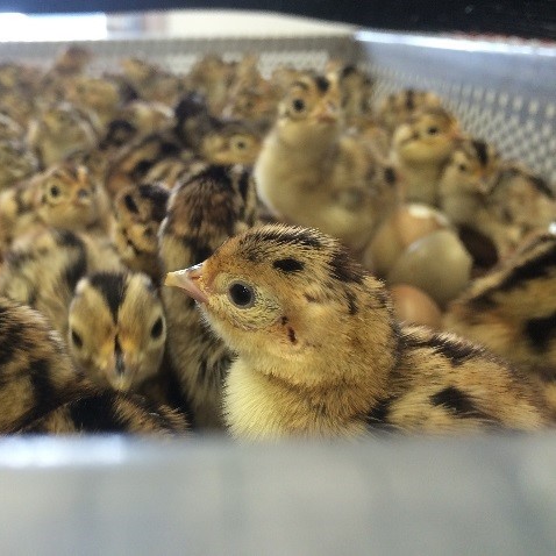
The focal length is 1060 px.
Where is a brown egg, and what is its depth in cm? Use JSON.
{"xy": [400, 235], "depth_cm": 41.8}
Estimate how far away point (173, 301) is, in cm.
31.2
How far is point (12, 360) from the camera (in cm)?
26.5
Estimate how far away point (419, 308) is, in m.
0.349
